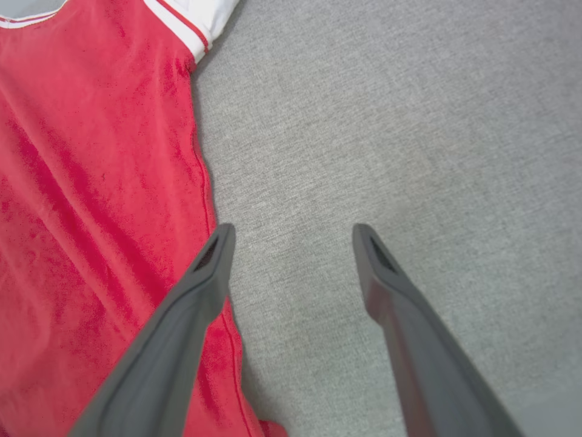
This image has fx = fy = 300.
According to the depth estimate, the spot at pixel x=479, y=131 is 155 millimeters from the camera.
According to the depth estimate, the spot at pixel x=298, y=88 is 180 millimeters from the camera.
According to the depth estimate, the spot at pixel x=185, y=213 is 177 millimeters from the camera.
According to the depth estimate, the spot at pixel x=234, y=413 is 141 millimeters from the camera.
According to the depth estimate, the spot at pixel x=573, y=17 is 156 millimeters from the camera.
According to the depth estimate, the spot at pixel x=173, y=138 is 189 millimeters from the camera.
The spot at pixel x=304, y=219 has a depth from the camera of 166 millimeters.
